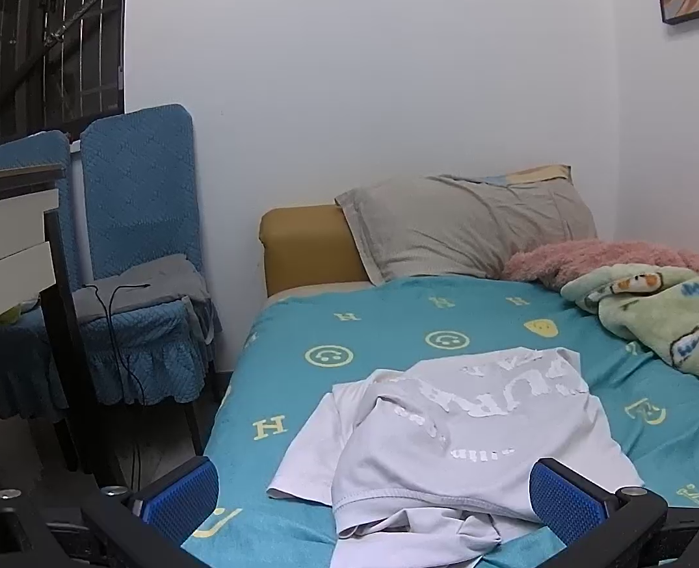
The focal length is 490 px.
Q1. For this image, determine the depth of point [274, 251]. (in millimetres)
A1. 1250 millimetres

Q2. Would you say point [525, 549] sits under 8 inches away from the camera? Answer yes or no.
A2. no

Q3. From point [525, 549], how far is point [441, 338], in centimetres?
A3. 50.1 centimetres

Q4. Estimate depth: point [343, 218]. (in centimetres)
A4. 126.0 centimetres

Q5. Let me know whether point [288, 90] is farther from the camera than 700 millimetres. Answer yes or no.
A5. yes

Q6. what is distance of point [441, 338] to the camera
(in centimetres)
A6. 80.4 centimetres

